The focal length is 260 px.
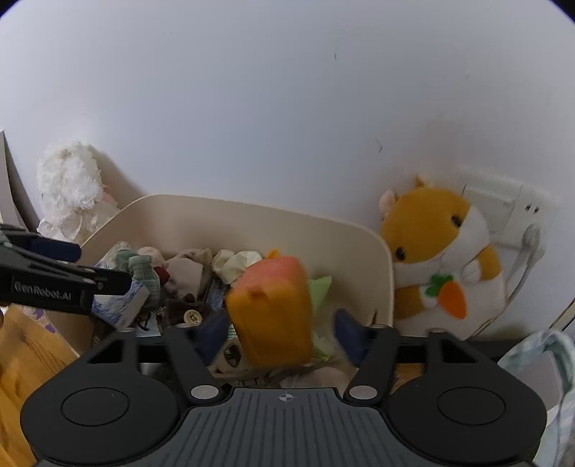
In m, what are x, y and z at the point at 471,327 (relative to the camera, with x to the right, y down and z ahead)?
(0.190, 0.077, 0.220)

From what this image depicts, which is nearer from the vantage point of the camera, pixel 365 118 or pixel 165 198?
pixel 365 118

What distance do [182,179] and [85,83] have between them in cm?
20.8

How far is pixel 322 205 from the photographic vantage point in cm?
30.1

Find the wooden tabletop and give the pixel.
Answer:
(25, 359)

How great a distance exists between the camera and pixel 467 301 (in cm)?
20.8

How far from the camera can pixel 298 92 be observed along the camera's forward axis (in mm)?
222

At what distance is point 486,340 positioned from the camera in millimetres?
359

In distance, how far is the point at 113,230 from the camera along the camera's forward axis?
0.281m

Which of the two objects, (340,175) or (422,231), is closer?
(422,231)

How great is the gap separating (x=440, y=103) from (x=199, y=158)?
0.266 metres

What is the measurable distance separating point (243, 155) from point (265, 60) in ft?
0.356

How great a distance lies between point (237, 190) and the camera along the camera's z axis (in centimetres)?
31.1

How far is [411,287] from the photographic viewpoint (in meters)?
0.229

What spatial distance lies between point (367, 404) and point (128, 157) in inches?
14.91

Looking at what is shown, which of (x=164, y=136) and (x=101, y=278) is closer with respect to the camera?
(x=101, y=278)

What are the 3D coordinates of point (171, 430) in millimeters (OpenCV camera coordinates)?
(-24, 37, 44)

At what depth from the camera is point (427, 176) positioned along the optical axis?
0.818 ft
